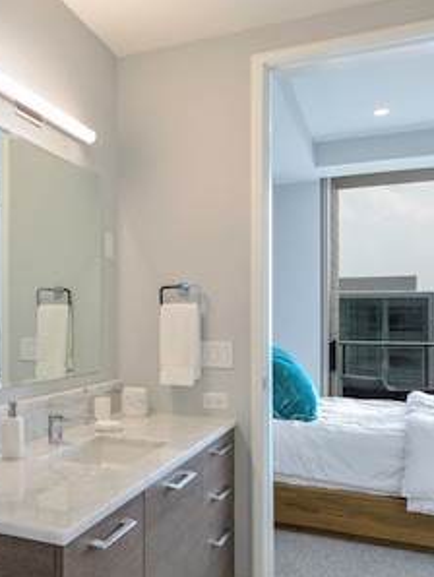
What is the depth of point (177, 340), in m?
2.371
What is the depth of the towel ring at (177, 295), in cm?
246.3
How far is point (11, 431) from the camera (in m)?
1.696
